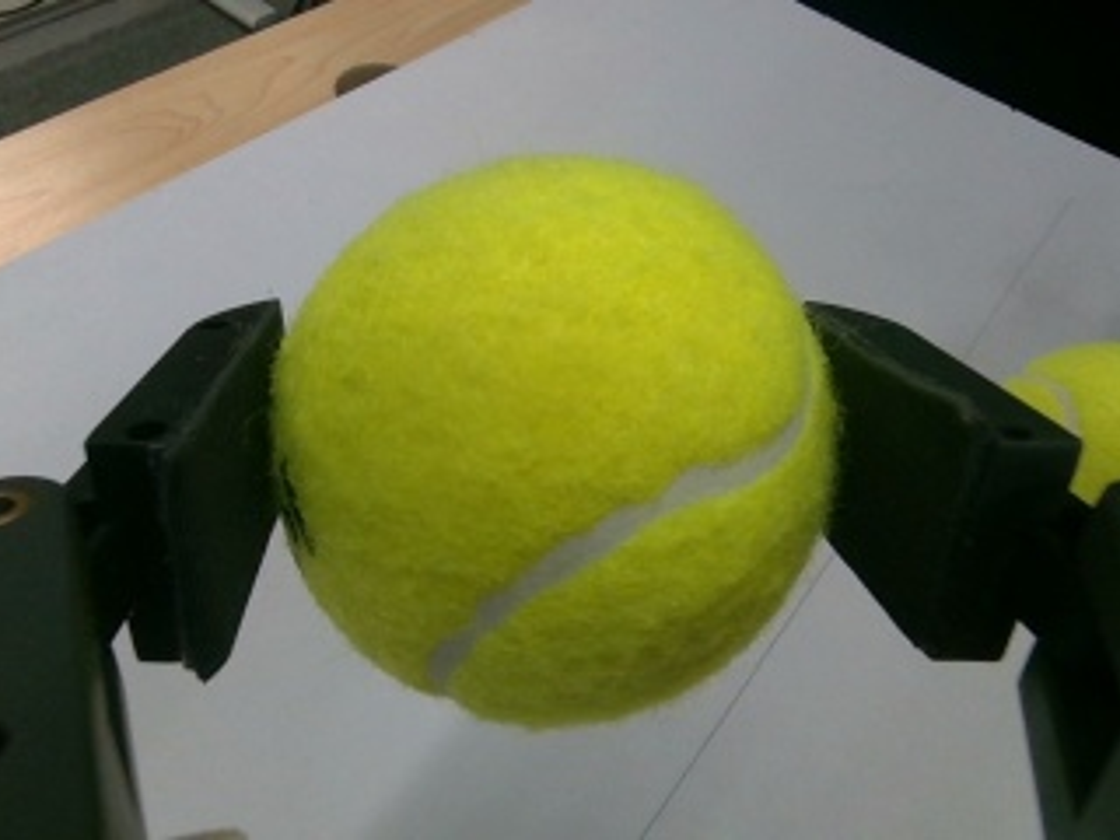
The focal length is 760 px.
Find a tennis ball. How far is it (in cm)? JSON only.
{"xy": [554, 411], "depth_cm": 5.7}
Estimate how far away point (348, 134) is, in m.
0.358
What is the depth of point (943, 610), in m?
0.080
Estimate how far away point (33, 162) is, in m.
0.360
